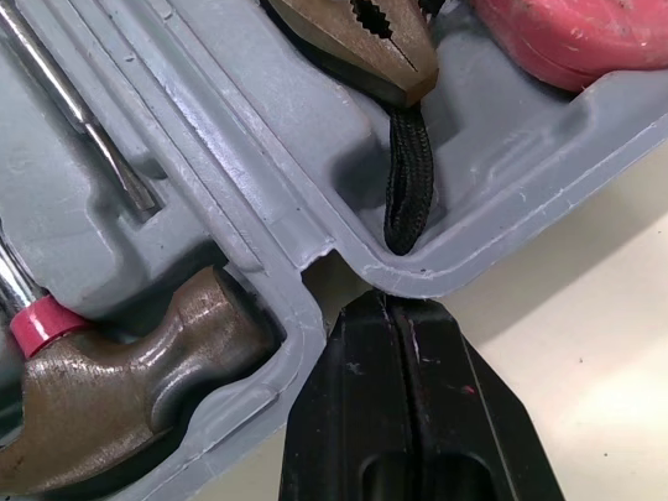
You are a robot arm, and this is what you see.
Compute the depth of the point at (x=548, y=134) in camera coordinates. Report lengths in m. 0.093 metres or so.
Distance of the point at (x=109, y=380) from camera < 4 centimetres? No.
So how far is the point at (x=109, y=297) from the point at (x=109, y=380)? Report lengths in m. They're about 0.016 metres apart.
